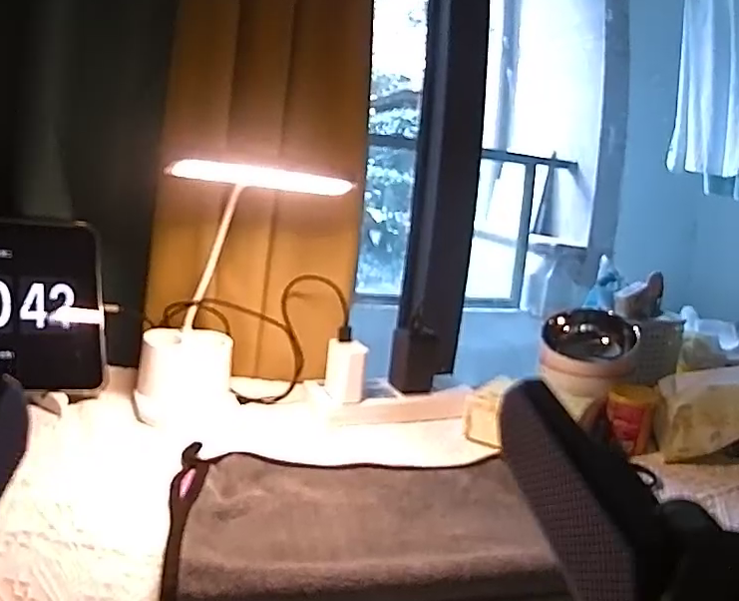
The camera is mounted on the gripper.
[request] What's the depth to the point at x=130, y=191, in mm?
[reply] It's about 617 millimeters away.
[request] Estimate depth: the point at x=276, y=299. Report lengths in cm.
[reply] I'd estimate 67.0 centimeters.
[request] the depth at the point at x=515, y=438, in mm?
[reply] The depth is 109 millimeters.
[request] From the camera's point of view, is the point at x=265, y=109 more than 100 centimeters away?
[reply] no
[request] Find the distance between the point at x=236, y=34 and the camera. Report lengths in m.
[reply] Maybe 0.566 meters.
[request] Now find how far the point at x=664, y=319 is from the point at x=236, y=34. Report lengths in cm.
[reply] Just about 60.7 centimeters.
